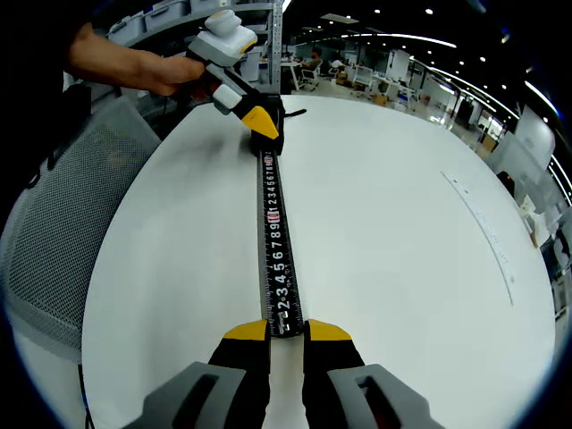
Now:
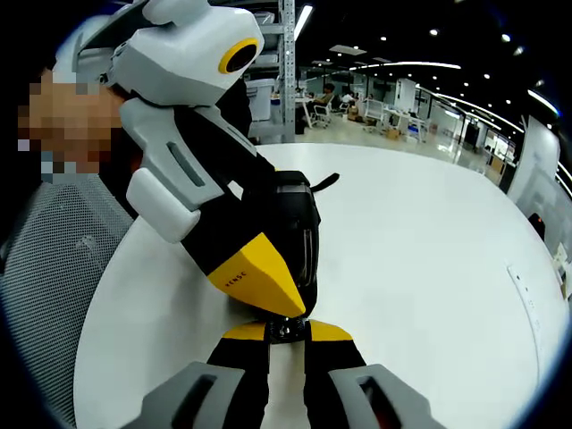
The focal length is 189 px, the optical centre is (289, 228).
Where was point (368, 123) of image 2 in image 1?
[357, 88]
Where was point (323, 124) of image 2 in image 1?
[310, 87]
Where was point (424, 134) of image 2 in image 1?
[414, 103]
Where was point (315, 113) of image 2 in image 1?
[302, 76]
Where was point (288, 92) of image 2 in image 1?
[275, 57]
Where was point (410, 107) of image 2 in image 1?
[401, 76]
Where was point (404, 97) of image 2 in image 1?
[396, 67]
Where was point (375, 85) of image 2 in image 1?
[367, 53]
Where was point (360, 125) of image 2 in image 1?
[348, 89]
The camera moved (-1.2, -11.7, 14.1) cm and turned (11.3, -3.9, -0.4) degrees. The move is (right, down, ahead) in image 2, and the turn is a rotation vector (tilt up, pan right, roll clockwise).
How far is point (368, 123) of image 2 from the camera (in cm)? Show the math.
In image 1: (357, 88)
Lens distortion: too large to triangulate
Estimated depth ≈ 395.0 cm
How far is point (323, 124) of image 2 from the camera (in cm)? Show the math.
In image 1: (310, 87)
Lens distortion: too large to triangulate
Estimated depth ≈ 382.7 cm
